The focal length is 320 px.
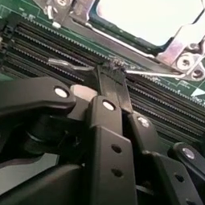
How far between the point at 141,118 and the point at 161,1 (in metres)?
0.057

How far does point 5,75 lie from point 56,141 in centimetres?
8.9

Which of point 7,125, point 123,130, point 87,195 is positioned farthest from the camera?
point 123,130

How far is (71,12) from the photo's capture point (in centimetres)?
15.4

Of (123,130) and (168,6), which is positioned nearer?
(123,130)

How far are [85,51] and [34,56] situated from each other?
2.9cm

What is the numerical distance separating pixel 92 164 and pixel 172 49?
98 mm

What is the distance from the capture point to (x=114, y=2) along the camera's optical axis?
5.87 inches

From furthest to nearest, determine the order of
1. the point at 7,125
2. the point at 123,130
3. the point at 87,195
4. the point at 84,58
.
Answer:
the point at 84,58 → the point at 123,130 → the point at 7,125 → the point at 87,195

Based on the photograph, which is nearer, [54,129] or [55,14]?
[54,129]

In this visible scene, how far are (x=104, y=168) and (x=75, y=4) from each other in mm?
95

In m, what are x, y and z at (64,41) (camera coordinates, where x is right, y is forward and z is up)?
(-0.020, 0.168, 0.032)

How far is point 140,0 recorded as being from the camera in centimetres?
14.7

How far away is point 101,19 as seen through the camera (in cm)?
15.7

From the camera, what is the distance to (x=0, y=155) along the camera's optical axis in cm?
10.2

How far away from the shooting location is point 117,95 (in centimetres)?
13.7

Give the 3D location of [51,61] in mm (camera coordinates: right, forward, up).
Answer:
(-29, 175, 23)

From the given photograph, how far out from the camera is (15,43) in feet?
0.553

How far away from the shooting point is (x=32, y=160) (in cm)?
11.1

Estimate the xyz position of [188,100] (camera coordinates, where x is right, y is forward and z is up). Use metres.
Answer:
(0.050, 0.189, 0.001)

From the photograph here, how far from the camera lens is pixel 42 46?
172 mm
